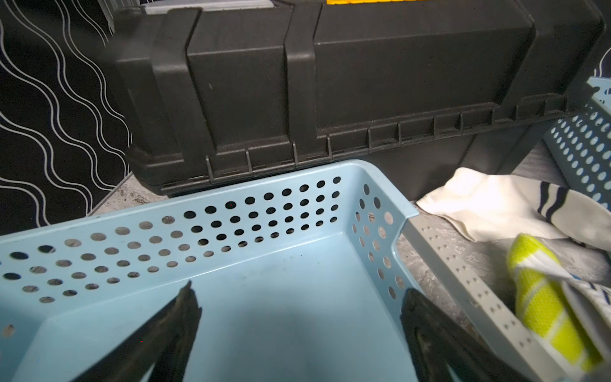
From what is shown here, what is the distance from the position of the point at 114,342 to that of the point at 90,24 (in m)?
0.373

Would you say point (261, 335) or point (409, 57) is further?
point (261, 335)

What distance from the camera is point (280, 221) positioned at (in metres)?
0.186

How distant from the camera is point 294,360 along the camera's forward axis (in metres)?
0.150

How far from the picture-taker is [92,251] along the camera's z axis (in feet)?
0.506

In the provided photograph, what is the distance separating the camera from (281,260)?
204mm

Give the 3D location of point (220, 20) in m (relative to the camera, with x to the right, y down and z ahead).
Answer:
(-0.046, -0.085, 0.121)

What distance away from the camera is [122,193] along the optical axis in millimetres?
280

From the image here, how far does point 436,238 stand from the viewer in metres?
0.124

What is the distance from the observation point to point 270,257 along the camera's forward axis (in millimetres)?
205

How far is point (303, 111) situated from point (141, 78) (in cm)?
8.8

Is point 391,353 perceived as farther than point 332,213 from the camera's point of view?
No

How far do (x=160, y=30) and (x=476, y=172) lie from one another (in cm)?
29.9

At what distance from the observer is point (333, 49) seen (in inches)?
4.81

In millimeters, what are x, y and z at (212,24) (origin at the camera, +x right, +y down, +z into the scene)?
(-49, -82, 120)

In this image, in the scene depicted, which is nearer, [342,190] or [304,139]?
[304,139]

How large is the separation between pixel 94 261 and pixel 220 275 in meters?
0.091
